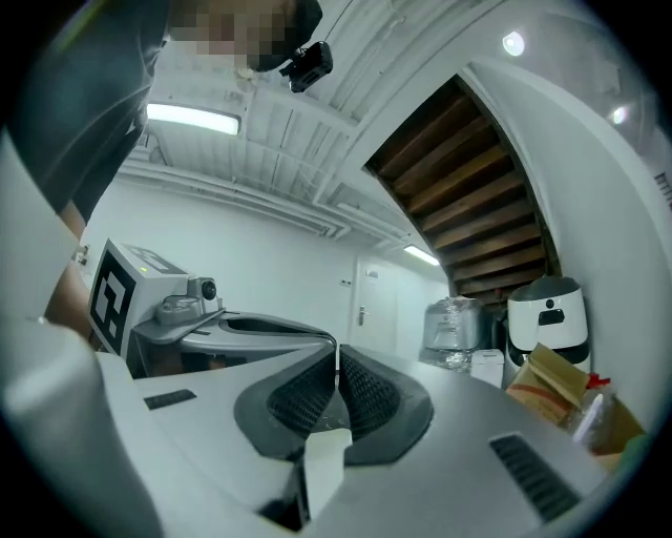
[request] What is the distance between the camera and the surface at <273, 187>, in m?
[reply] About 2.035m.
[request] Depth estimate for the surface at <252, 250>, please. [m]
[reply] About 2.049m.
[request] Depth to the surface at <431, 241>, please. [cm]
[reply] About 170.0cm.
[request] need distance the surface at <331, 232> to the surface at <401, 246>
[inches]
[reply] About 51.0in.
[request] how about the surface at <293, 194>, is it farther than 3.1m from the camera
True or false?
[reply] False.
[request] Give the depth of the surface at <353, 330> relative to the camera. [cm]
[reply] About 241.5cm.
